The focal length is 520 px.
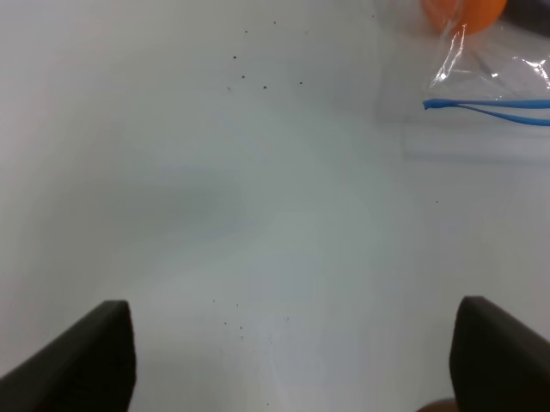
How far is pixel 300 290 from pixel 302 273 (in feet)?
0.046

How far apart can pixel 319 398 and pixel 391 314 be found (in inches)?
3.15

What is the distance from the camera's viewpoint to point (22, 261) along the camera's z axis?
40.0cm

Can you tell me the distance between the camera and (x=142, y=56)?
518 mm

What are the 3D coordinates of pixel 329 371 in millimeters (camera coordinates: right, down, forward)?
(38, 115, 359)

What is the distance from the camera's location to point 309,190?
0.436 metres

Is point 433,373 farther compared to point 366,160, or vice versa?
point 366,160

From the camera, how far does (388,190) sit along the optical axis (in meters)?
0.437

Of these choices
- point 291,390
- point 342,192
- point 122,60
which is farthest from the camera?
point 122,60

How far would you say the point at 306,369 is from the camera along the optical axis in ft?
1.179

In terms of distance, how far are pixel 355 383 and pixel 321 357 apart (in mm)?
28

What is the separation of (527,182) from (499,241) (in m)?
0.067

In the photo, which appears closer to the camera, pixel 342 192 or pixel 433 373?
pixel 433 373

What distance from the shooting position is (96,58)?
1.690 feet

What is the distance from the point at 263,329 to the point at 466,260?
0.540 feet

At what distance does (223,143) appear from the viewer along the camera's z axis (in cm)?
46.1

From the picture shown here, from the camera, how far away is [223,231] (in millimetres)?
415

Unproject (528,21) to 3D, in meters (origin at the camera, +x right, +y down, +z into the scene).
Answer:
(0.264, -0.188, 0.547)

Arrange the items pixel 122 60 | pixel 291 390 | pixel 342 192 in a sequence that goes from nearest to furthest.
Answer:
1. pixel 291 390
2. pixel 342 192
3. pixel 122 60

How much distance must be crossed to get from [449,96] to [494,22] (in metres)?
0.117

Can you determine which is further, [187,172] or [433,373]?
[187,172]

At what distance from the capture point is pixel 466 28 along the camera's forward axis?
53.1 cm

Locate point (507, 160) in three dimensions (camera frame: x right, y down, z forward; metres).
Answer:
(0.201, -0.037, 0.455)
